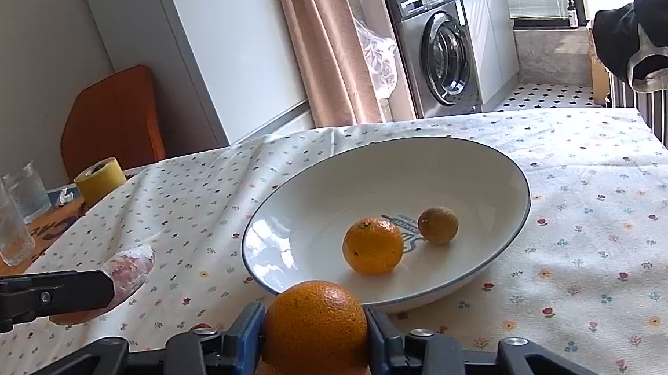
**Question:** If a lamp at the camera lit two equally pale objects, which would get less light, the duller brownish-green kiwi-like fruit at (439, 225) or the big dimpled orange at (314, 337)?
**Answer:** The duller brownish-green kiwi-like fruit

**Question:** If something is placed just left of the big dimpled orange at (314, 337) in the picture, is it on the side of the big dimpled orange at (314, 337) that faces the duller brownish-green kiwi-like fruit at (439, 225)?
**Answer:** No

**Question:** Does hugging the right side of the frame give less or more clearance from the silver front-loading washing machine at (444, 50) than hugging the left side?
**Answer:** Less

**Question:** Which of the two gets the larger horizontal pixel coordinate, the big dimpled orange at (314, 337) or the duller brownish-green kiwi-like fruit at (439, 225)?
**Answer:** The duller brownish-green kiwi-like fruit

